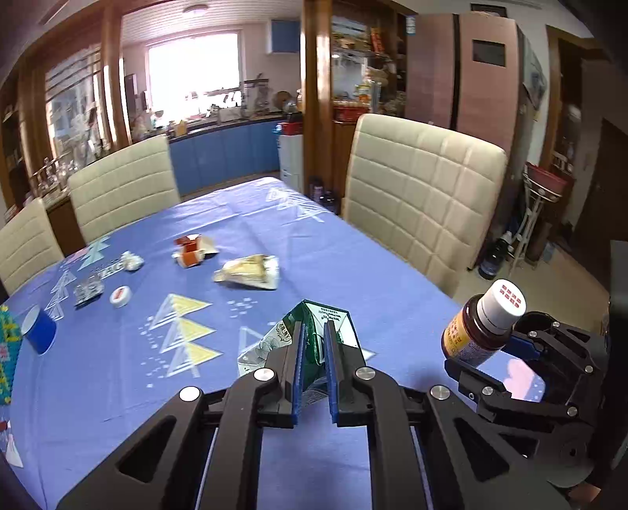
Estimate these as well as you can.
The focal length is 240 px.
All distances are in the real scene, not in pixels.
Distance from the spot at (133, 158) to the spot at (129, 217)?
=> about 7.8 inches
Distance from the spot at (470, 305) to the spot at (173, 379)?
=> about 11.4 inches
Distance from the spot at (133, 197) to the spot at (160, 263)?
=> about 17.4 inches
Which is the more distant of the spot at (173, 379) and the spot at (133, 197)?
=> the spot at (133, 197)
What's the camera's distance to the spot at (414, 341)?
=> about 9.9 inches
